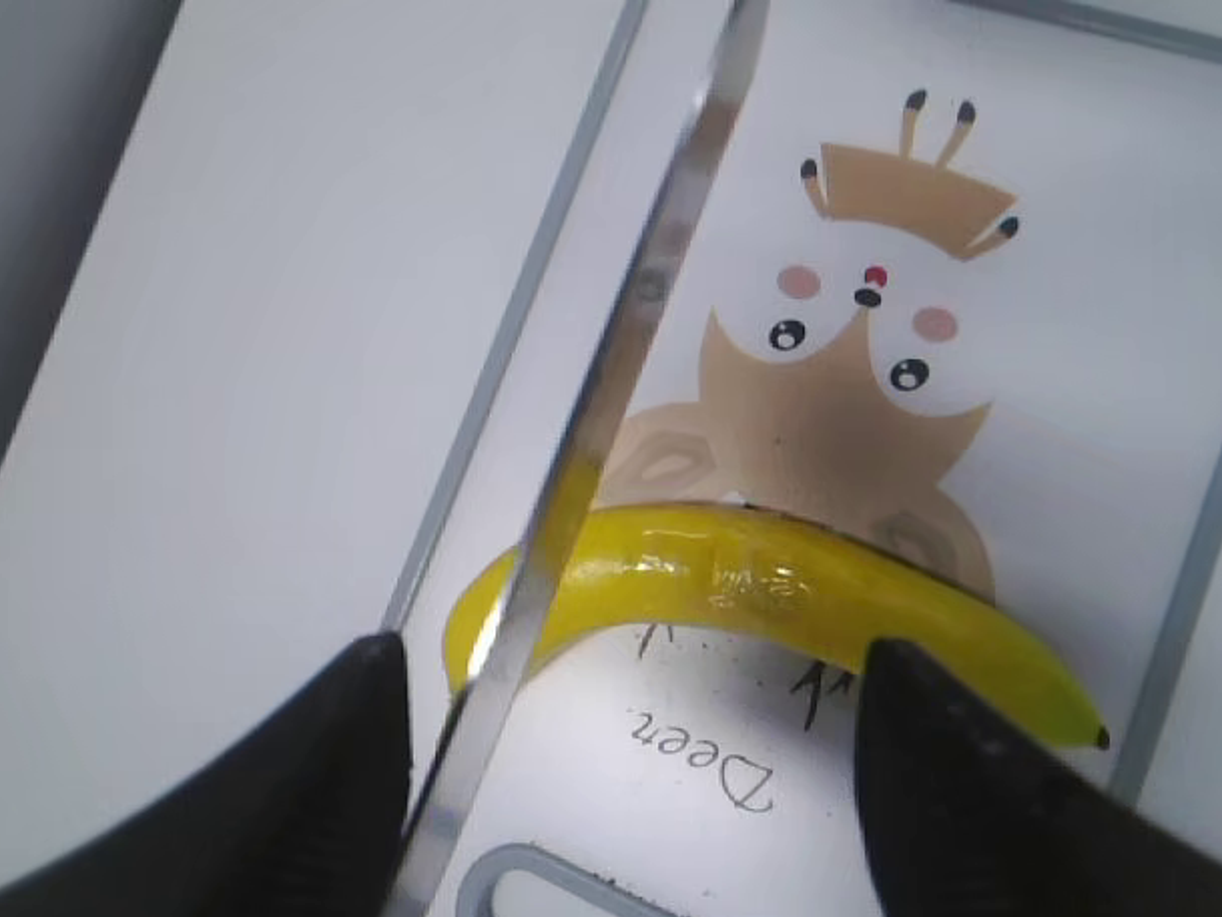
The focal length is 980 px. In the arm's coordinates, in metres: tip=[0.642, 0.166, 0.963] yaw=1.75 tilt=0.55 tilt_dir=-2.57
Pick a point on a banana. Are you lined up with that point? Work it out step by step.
Banana: at (769, 592)
Going straight down, the gripper lands at: (762, 648)
Gap right in the picture ≈ 0.004 m
Gap up in the picture ≈ 0.018 m
Picture right, in the arm's axes = (cos(yaw), sin(yaw)) = (cos(1.75), sin(1.75)) = (-0.178, 0.984)
Picture up, in the arm's axes = (-sin(yaw), cos(yaw)) = (-0.984, -0.178)
Move = gap right * picture right + gap up * picture up = 0.004 * (-0.178, 0.984) + 0.018 * (-0.984, -0.178) = (-0.018, 0.001) m
Goal = tip + move = (0.642, 0.166) + (-0.018, 0.001) = (0.624, 0.167) m
Length of the move = sqrt((-0.018)^2 + 0.001^2) = 0.018 m
Lined up (within 0.02 m)? 0.018 < 0.02, so yes
